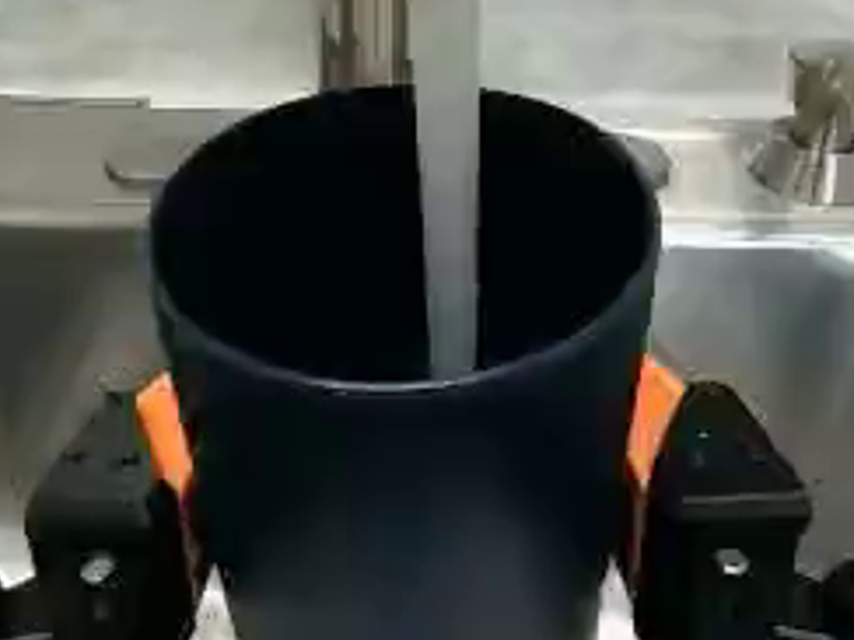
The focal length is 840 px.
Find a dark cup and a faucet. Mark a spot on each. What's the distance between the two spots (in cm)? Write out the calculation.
Dark cup: pixel (411, 529), depth ≈ 10.5 cm
Faucet: pixel (820, 152), depth ≈ 35.5 cm
Difference across the image ≈ 18.7 cm
Depth difference = 35.5 - 10.5 = 25.0 cm
Straight-line distance = √(difference across the image² + depth difference²) = √(18.7² + 25.0²) = 31.2 cm
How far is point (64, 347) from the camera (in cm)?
39.3
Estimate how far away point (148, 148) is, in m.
0.406
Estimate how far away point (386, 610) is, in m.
0.114
